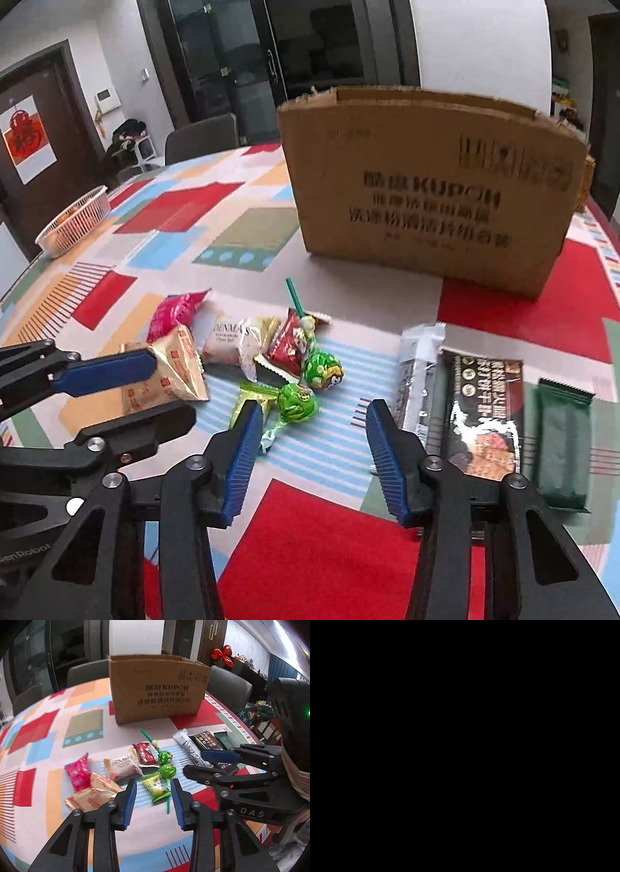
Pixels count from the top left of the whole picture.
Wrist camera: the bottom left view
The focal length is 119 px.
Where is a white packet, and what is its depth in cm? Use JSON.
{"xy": [122, 767], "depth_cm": 17.4}
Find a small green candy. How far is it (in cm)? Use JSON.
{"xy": [155, 787], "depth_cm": 16.8}
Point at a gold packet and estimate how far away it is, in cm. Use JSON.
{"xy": [95, 794], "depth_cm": 13.1}
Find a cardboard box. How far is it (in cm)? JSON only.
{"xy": [156, 688], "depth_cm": 22.2}
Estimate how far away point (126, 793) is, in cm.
9.3
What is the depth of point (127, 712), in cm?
25.0
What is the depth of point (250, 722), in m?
0.471
